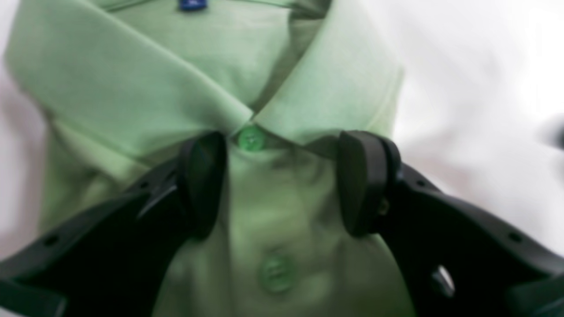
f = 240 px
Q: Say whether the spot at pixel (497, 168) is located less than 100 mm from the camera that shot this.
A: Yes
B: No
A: B
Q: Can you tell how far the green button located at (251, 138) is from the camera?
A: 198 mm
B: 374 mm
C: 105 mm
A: C
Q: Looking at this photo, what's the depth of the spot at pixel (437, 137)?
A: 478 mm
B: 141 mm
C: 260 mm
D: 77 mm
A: B
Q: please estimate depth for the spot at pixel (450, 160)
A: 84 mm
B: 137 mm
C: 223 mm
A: B
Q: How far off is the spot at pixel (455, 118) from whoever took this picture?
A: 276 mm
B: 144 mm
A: B
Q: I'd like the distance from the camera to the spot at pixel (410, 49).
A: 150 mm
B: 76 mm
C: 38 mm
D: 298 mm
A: A
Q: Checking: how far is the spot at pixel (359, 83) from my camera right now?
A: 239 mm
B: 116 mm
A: B
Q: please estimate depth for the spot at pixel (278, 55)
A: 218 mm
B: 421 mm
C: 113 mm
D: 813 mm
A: C
